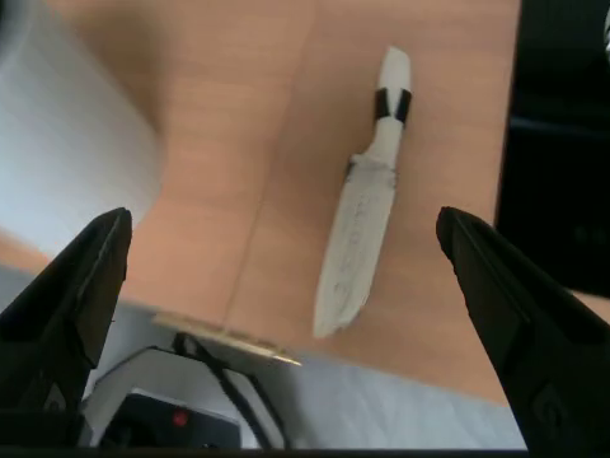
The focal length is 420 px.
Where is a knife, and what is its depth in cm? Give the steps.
Pixel: (369, 188)
Endpoints: (343, 189), (393, 202)
Size in pixels = sqrt((393 - 343)**2 + (202 - 189)**2) = 52 px
True size ~ 4.4 cm
Distance from the camera = focal length * true size / size in pixels = 420 * 4.4 / 52 = 35.5 cm
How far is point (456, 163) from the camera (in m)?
0.35
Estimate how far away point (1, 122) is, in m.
0.24
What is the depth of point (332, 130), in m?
0.38
